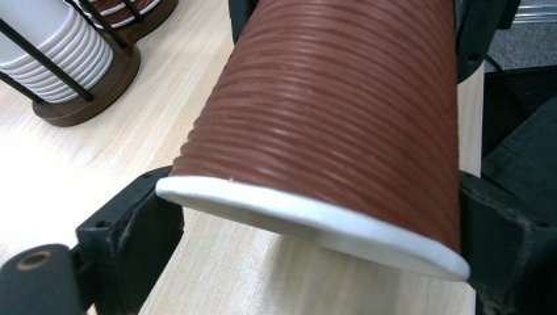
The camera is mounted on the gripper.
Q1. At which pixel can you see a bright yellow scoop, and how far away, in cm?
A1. Not in this picture

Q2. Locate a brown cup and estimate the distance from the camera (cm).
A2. (329, 99), 6 centimeters

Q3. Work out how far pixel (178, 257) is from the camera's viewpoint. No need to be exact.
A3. 16 centimeters

